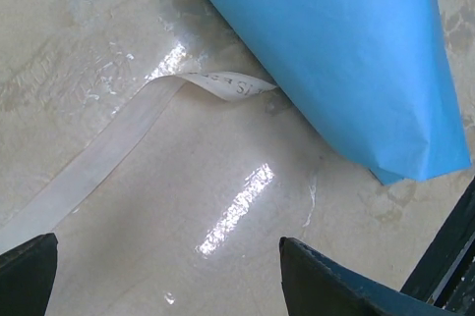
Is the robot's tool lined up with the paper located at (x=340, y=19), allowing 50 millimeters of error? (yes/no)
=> no
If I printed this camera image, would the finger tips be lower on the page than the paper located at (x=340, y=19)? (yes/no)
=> yes
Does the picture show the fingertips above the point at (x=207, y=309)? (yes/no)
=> yes
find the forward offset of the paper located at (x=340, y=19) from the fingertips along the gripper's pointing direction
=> 0.125 meters
